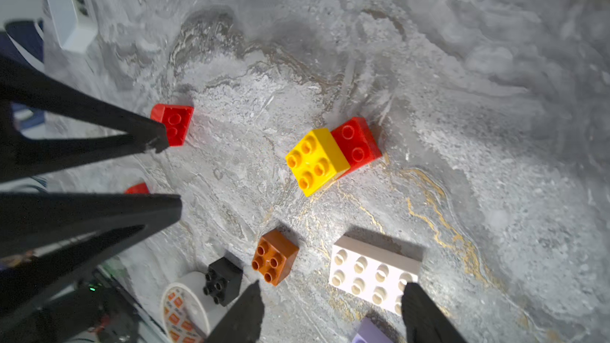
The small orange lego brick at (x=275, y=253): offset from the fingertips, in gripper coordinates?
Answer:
53 mm left, 79 mm down and 96 mm forward
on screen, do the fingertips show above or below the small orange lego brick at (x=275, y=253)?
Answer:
below
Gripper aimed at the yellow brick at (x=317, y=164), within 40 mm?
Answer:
yes
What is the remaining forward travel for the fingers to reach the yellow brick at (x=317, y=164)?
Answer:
roughly 76 mm
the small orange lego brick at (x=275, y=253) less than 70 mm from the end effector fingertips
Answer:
no
